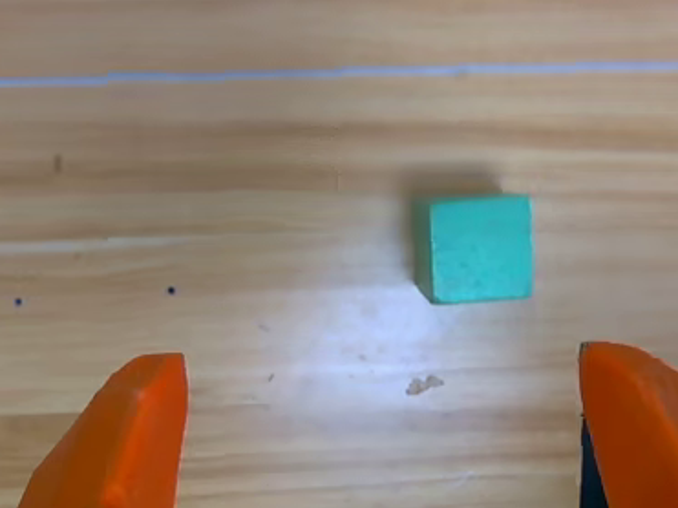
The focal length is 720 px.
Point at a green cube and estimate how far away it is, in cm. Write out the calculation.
Location: (474, 247)
Opposite edges: (469, 197), (472, 302)
Size in pixels = sqrt((472 - 469)^2 + (302 - 197)^2) = 105 px
True size: about 4.1 cm
Depth = focal length * true size / size in pixels = 720 * 4.1 / 105 = 28.1 cm
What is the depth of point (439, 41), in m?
0.299
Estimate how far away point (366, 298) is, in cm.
32.3
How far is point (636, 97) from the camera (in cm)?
30.9
